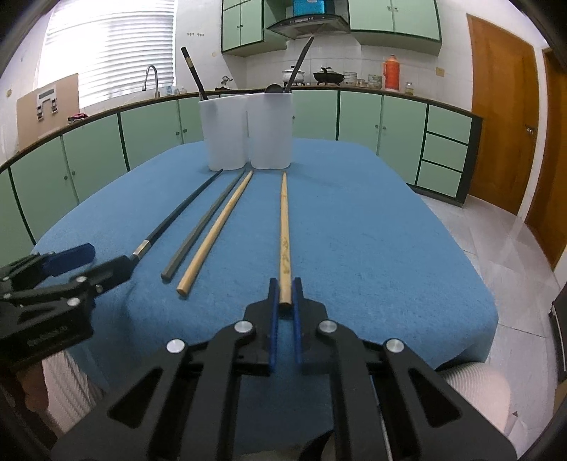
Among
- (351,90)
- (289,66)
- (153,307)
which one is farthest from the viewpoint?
(289,66)

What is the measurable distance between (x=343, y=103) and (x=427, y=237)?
1.714 metres

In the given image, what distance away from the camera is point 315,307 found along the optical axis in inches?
3.60

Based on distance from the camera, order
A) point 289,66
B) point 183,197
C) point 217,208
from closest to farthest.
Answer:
point 217,208, point 183,197, point 289,66

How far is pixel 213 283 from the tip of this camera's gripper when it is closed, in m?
0.050

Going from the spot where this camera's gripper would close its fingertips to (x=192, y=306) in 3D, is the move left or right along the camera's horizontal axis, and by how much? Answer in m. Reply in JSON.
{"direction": "left", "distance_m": 0.059}

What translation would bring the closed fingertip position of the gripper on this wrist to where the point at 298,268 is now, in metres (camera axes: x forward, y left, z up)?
(0.023, -0.009, 0.011)

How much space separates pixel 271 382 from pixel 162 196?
0.880 feet

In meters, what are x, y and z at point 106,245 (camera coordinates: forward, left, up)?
(0.170, 0.186, -0.014)

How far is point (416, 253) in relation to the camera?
0.163 meters

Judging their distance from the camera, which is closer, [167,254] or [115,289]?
[115,289]

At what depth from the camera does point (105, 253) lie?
6.34 inches

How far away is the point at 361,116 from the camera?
58.09 inches

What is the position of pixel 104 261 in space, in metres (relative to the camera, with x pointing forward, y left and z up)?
(0.151, 0.170, -0.028)

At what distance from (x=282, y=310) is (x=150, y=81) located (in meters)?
2.241

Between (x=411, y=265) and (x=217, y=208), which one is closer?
(x=411, y=265)

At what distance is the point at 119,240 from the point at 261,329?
19.5 cm

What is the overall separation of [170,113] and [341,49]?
1783 mm

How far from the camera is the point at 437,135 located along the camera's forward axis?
1204 millimetres

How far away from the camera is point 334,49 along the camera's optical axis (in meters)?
1.627

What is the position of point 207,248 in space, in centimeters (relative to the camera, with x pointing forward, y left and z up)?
(16.5, 6.1, -1.3)

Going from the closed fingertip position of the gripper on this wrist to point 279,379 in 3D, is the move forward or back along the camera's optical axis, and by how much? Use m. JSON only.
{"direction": "back", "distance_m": 0.040}

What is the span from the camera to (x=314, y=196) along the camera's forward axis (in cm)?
24.8

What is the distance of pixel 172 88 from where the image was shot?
1.588 metres

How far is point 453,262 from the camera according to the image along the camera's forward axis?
150mm

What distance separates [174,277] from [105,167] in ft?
4.789

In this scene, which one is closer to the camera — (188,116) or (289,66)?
(188,116)
